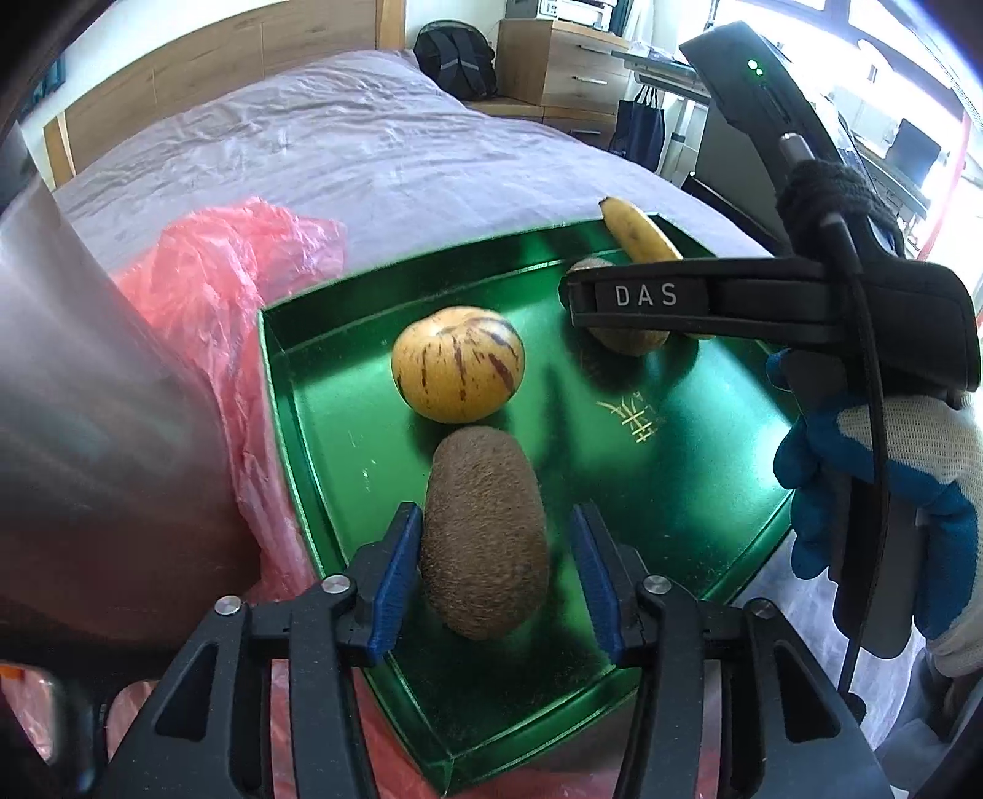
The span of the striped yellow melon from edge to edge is 5.1 cm.
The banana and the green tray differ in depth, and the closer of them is the green tray.
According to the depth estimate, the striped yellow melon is 13.3 cm from the camera.
